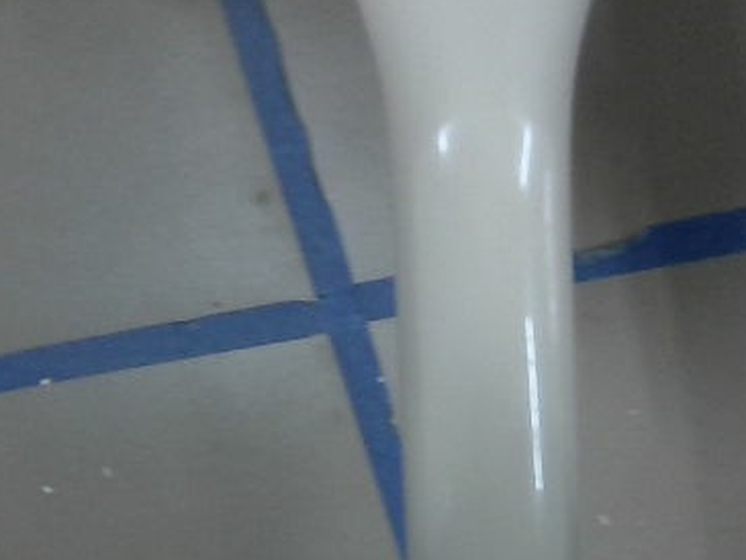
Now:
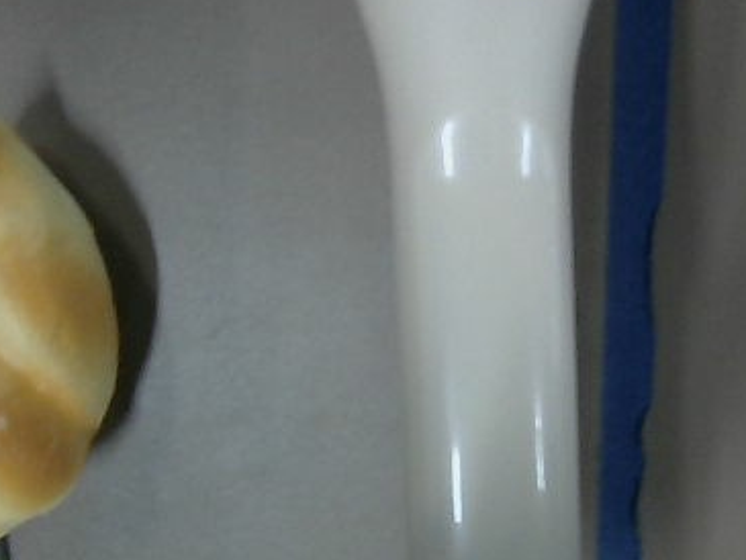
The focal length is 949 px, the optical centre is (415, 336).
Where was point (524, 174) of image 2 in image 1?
moved
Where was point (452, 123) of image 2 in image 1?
moved
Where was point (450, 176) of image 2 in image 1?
moved
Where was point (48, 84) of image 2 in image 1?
out of view
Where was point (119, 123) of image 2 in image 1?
out of view
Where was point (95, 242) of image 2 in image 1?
out of view
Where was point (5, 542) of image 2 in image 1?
out of view
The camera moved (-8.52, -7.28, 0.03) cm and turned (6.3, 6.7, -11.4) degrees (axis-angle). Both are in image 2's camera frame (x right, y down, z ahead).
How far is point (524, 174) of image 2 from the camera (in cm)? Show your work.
Same point in image 1: it moved, so can't triangulate
Estimated depth ≈ 11.7 cm
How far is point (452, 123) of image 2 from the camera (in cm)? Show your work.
Same point in image 1: it moved, so can't triangulate
Estimated depth ≈ 11.6 cm
